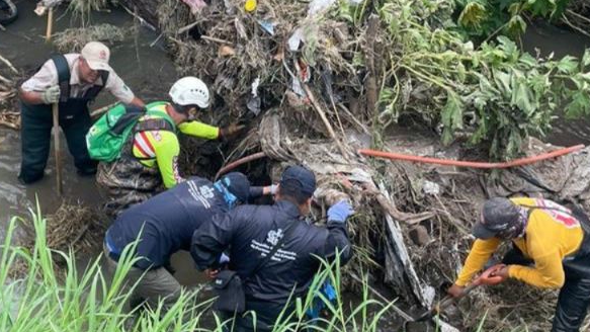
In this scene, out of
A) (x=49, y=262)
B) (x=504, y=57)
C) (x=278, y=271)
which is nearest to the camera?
(x=49, y=262)

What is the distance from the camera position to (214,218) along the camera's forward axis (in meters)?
4.69

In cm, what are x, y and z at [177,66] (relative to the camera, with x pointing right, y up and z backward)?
(-99, 84, -700)

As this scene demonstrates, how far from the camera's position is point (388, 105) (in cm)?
608

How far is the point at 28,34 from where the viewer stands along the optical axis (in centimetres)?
902

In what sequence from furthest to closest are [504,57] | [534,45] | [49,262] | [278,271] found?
[534,45] > [504,57] > [278,271] > [49,262]

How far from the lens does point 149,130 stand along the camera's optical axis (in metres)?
5.64

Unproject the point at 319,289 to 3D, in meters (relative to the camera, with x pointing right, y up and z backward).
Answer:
(0.14, -0.71, -4.71)

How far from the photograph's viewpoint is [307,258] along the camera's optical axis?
182 inches

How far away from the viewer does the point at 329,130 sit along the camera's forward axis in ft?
19.5

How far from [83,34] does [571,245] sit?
19.2 ft

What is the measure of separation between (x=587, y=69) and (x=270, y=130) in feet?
19.0

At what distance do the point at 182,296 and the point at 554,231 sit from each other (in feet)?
7.86

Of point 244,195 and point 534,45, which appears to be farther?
point 534,45

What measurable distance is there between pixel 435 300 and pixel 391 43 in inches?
75.4

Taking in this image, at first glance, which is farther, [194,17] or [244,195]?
[194,17]

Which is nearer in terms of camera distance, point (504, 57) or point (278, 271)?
point (278, 271)

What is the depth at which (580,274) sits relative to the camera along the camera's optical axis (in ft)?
16.7

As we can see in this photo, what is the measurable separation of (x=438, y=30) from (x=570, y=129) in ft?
11.0

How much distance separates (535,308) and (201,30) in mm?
3376

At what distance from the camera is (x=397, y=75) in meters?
6.15

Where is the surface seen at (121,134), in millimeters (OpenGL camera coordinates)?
(-1238, 228, -5943)

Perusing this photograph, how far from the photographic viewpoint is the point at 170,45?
748cm
